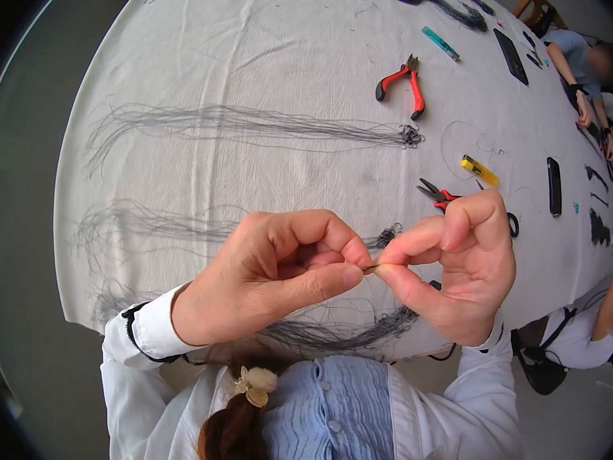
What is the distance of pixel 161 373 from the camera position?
0.722 ft

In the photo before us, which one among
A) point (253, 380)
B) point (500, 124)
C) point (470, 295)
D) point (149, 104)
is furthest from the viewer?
point (500, 124)

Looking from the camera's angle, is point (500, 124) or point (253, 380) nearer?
point (253, 380)

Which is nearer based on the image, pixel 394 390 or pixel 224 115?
pixel 394 390

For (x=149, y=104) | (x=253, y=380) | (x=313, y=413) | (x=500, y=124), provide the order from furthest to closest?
(x=500, y=124), (x=149, y=104), (x=253, y=380), (x=313, y=413)

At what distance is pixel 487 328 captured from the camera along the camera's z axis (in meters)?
0.11

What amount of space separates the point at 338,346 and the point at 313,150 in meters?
0.24

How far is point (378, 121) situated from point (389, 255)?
0.686ft

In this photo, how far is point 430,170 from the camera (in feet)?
0.90

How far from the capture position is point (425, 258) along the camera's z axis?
140 millimetres

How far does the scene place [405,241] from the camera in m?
0.12

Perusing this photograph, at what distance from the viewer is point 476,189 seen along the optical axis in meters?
0.28

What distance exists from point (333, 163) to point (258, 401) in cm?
25.4

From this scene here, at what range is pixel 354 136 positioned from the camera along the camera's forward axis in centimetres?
26.3

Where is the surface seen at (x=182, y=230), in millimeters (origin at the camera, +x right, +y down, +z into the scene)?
(-147, 1, 252)

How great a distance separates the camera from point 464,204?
9.0cm

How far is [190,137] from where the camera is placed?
24.7 centimetres

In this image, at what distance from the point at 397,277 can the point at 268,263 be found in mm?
71

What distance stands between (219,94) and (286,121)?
96 millimetres

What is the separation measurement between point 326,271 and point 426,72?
1.145 ft

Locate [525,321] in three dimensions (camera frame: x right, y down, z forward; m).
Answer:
(0.478, 0.202, 0.316)

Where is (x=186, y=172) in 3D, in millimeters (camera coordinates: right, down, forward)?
(-144, -68, 249)

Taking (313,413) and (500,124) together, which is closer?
(313,413)
